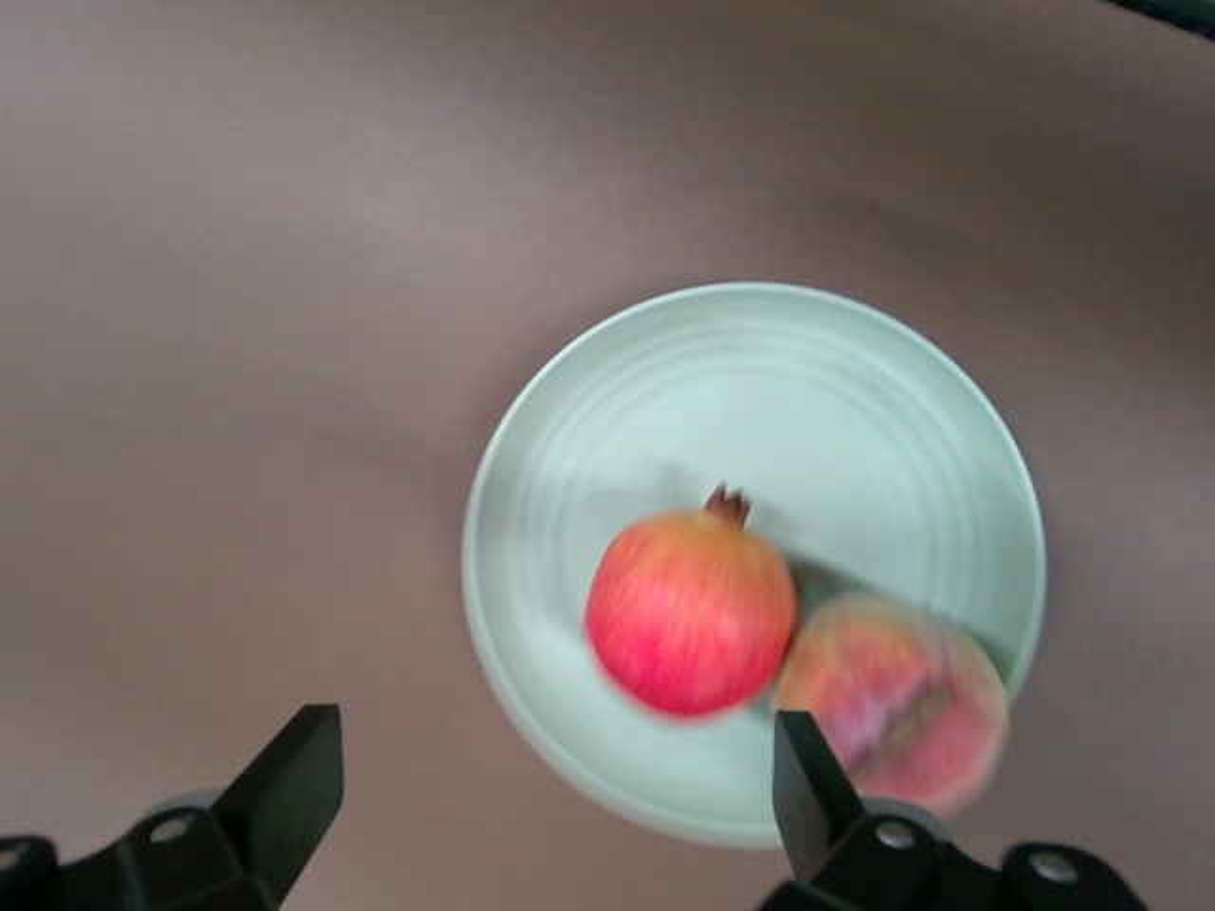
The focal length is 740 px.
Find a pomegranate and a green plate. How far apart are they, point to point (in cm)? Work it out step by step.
Pomegranate: pixel (691, 612), depth ~ 25.5 cm
Green plate: pixel (570, 437), depth ~ 30.9 cm
Gap in the image plane ~ 7.7 cm
Depth gap = 30.9 - 25.5 = 5.4 cm
Distance = sqrt(gap in the image plane**2 + depth gap**2) = sqrt(7.7**2 + 5.4**2) = 9.4 cm
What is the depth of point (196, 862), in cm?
9.9
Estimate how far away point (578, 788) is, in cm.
33.6
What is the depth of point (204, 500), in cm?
35.1
